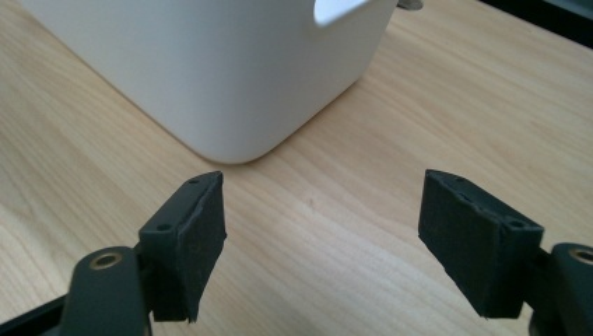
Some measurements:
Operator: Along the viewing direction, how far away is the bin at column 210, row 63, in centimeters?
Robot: 12.7 centimeters.
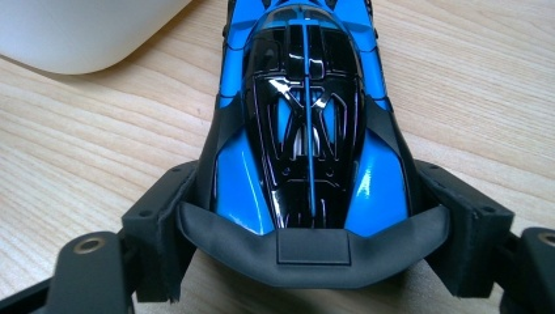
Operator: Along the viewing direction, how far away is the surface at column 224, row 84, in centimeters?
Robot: 9.1 centimeters.
